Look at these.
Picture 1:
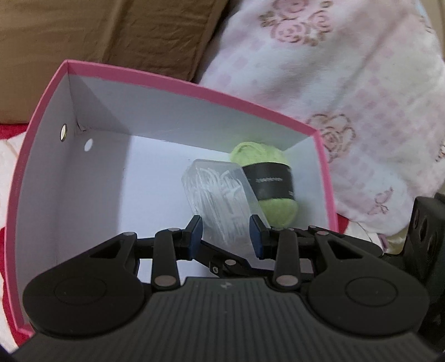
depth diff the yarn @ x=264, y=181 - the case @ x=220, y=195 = 5.2 cm.
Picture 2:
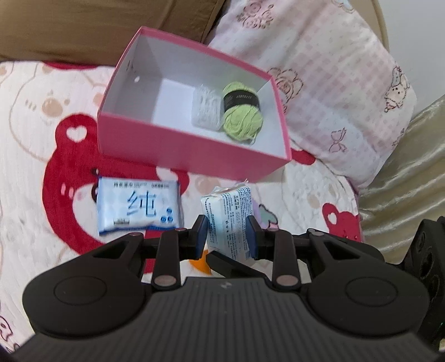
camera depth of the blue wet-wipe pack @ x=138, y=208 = 26.0 cm.
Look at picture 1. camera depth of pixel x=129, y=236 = 8.8 cm.
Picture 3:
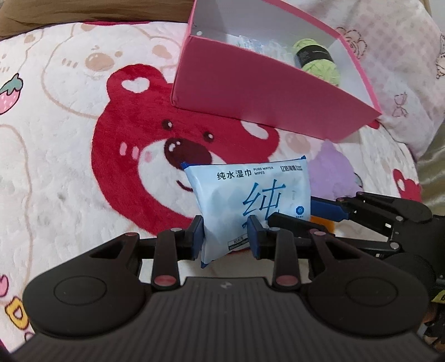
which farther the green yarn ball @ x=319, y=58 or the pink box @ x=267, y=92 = The green yarn ball.
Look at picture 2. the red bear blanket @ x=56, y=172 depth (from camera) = 22.9 cm.
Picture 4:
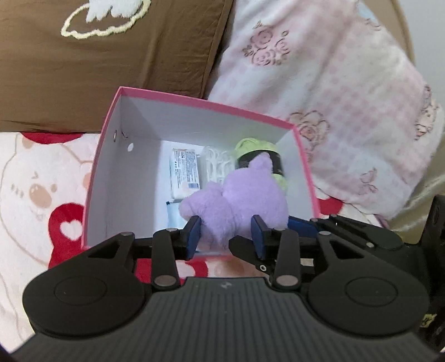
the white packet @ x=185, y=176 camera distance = 31.1 cm.
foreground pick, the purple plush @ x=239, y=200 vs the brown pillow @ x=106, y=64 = The purple plush.
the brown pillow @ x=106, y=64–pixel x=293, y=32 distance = 27.8 cm.
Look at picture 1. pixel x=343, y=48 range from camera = 17.0 cm.
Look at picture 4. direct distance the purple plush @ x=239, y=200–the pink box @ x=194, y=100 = 17.1 cm.
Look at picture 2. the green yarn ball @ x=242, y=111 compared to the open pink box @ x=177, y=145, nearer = The open pink box.
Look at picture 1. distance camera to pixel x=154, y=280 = 6.0 cm.
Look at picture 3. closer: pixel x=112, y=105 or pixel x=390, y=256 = Pixel x=390, y=256.
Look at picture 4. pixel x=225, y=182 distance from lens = 18.0 cm.
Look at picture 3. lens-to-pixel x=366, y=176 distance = 32.4 cm.
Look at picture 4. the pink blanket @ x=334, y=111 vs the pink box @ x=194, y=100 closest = The pink box.
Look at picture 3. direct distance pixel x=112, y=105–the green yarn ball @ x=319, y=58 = 32.8 cm.
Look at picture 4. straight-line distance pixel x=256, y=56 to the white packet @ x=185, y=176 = 21.6 cm.
